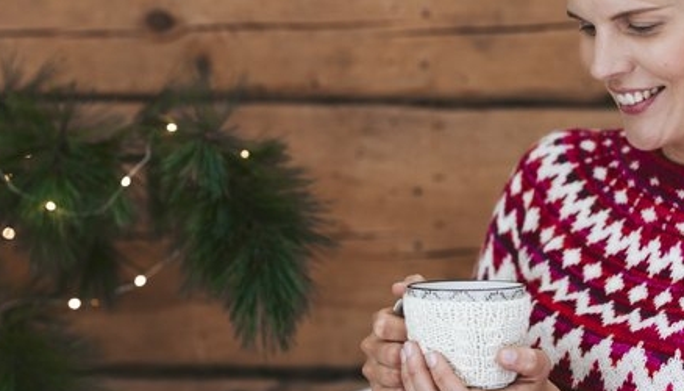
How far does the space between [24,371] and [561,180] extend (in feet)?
1.85

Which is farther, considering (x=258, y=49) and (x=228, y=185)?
(x=258, y=49)

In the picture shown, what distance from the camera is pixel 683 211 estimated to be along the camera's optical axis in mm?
1165

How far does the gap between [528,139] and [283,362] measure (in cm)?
43

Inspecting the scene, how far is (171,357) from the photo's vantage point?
1758mm

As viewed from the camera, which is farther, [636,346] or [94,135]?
[94,135]

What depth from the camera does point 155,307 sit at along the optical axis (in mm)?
1746

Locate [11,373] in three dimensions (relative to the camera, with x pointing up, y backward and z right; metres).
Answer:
(-0.18, -1.34, -0.33)

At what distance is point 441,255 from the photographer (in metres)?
1.73

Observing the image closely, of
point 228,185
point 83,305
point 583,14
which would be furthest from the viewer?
point 83,305

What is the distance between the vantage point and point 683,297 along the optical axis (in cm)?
111

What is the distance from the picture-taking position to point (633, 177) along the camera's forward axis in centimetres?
123

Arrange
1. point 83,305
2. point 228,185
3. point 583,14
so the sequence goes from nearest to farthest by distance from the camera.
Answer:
point 583,14 → point 228,185 → point 83,305

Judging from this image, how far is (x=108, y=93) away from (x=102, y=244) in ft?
0.96

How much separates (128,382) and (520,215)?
69 centimetres

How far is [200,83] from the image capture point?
151 centimetres

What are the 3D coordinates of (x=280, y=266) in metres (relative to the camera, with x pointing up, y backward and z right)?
(-0.07, -1.33, -0.06)

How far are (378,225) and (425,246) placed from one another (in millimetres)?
65

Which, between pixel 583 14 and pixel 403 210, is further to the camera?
pixel 403 210

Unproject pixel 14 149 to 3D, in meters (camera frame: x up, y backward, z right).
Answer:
(0.05, -1.34, -0.33)

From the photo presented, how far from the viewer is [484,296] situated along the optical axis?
949mm

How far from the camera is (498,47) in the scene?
1.70 metres

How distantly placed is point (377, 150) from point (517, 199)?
0.44m
